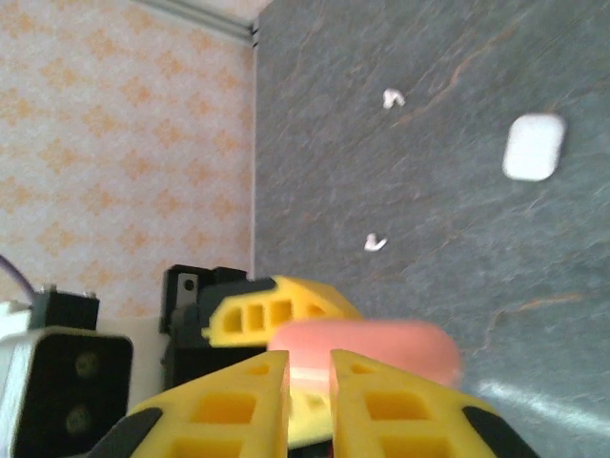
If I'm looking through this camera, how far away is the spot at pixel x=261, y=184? 758 millimetres
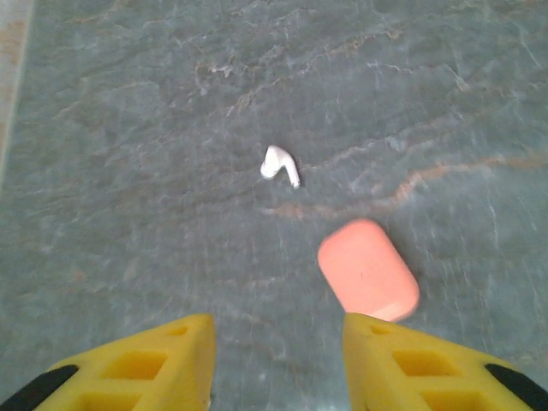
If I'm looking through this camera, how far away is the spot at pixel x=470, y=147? 188 millimetres
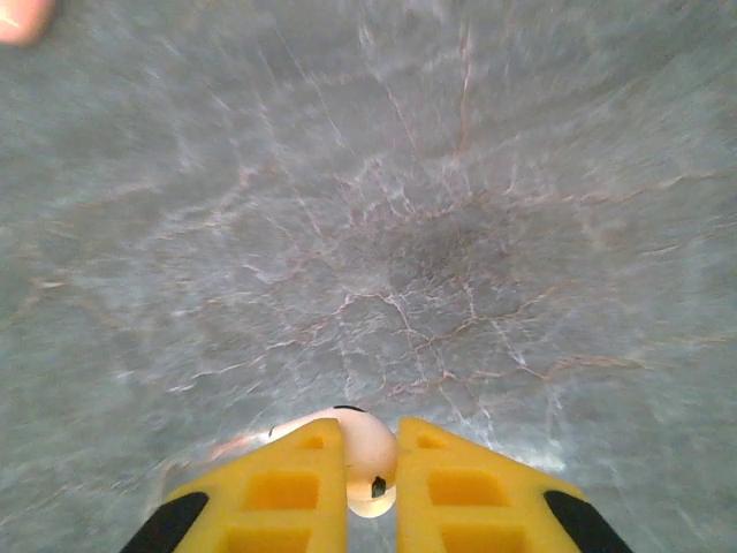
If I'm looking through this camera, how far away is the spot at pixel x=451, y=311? 157 millimetres
